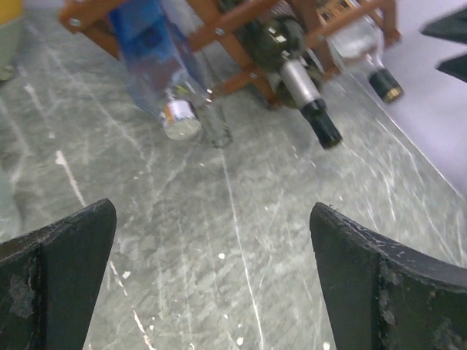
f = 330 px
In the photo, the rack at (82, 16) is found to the left of the gripper.
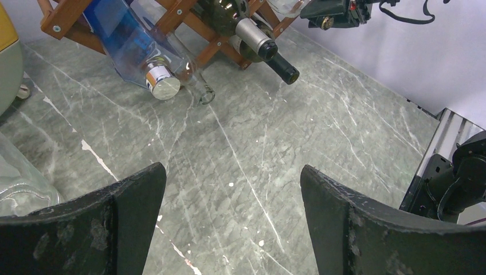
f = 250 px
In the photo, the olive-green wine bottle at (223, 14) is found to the left of the gripper.
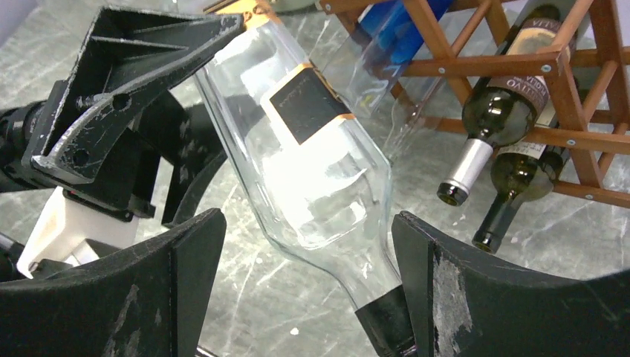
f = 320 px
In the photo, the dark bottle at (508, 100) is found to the right of the gripper.
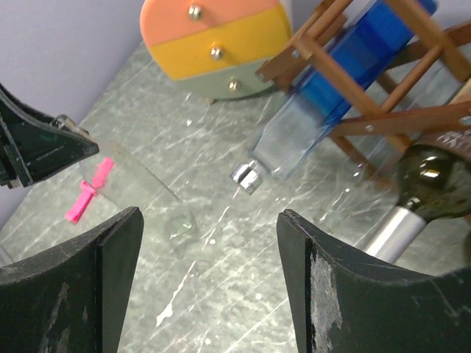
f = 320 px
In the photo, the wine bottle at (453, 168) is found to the right of the gripper.
